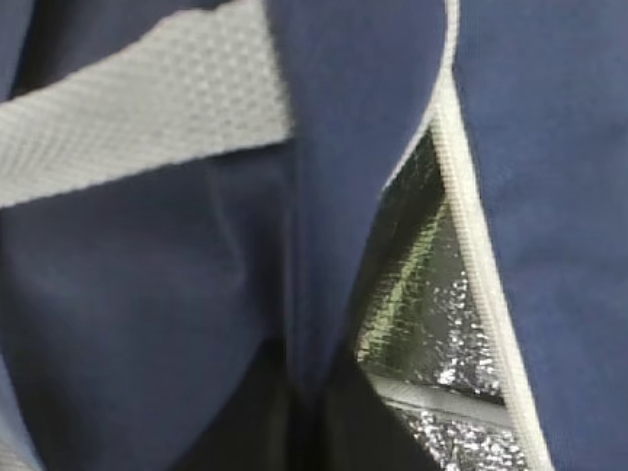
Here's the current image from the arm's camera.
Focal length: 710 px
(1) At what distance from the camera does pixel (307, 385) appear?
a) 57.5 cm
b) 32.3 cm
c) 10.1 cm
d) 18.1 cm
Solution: c) 10.1 cm
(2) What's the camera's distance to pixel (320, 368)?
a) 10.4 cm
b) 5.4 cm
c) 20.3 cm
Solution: a) 10.4 cm
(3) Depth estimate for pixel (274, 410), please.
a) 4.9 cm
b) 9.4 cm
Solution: b) 9.4 cm
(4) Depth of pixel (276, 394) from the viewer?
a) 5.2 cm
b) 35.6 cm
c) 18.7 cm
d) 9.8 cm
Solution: d) 9.8 cm
